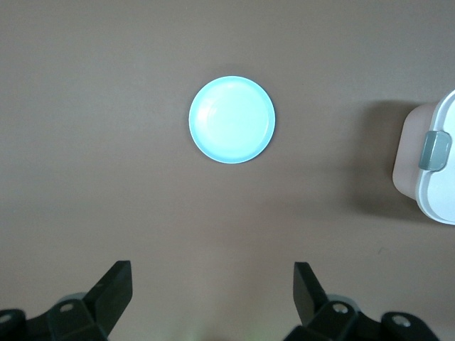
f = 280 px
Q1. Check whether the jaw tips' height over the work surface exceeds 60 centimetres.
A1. No

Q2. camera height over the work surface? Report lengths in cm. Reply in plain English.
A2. The lens's height over the work surface is 62.0 centimetres.

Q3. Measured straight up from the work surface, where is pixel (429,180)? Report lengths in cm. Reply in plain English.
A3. Pixel (429,180) is 15.4 centimetres above the work surface.

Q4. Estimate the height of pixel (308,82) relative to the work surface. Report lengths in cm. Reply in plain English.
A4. Pixel (308,82) is 0.0 centimetres above the work surface.

